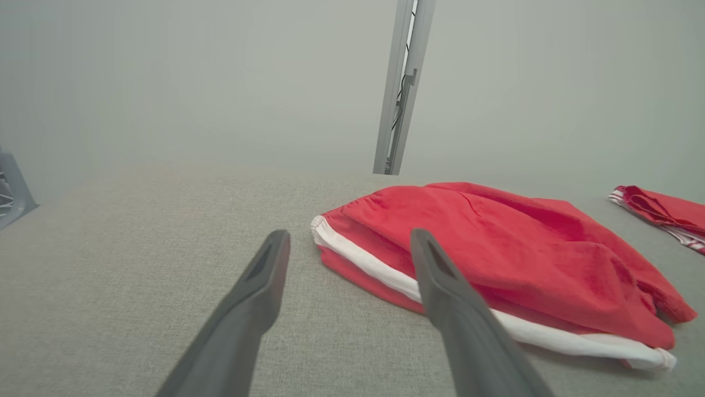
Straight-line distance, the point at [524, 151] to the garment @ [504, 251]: 62.9 centimetres.
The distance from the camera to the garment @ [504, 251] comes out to 24.8 centimetres.
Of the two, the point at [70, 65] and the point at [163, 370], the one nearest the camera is the point at [163, 370].
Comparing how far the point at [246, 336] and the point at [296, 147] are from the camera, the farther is the point at [296, 147].
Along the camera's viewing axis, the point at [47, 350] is 19.2 centimetres out.
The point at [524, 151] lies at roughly 76.9 centimetres from the camera.
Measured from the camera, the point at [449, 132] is 75.0 centimetres away.
